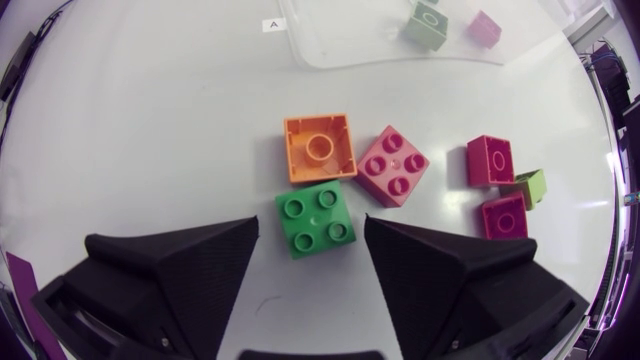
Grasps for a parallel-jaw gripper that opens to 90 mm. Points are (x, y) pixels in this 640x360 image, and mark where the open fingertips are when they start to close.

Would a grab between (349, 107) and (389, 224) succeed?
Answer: Yes

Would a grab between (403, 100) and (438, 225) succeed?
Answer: No

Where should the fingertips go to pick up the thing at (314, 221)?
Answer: [[328, 110], [362, 252]]

